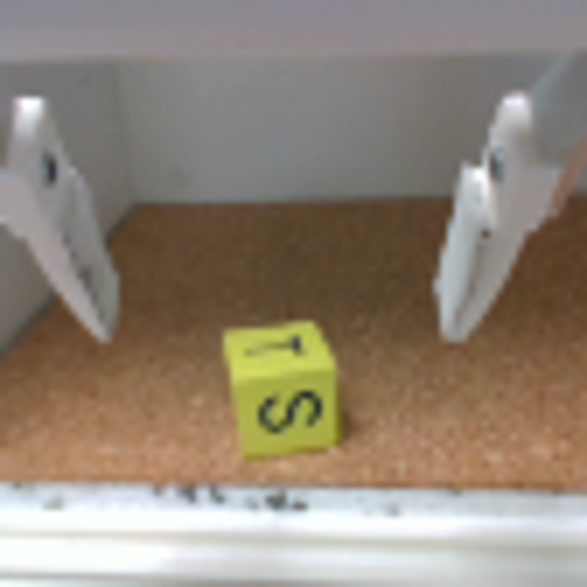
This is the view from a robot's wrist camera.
Operator: The surface at column 380, row 513 to the surface at column 429, row 499, how far, in metres?
Robot: Best guess: 0.017 meters.
Operator: What's the 3D distance the surface at column 415, row 192 to the surface at column 220, row 213, in metres?
Robot: Around 0.141 meters, point to point.
Operator: What's the depth of the surface at column 415, row 192 in this frame, in metres?
Robot: That's 0.529 meters.
Operator: How far away from the viewer does the surface at column 220, row 213 sit, in metres?
Robot: The camera is 0.515 meters from the surface at column 220, row 213.
Operator: Of the surface at column 331, row 234 and the surface at column 380, row 513, which is a longer way from the camera?
Robot: I think the surface at column 331, row 234.
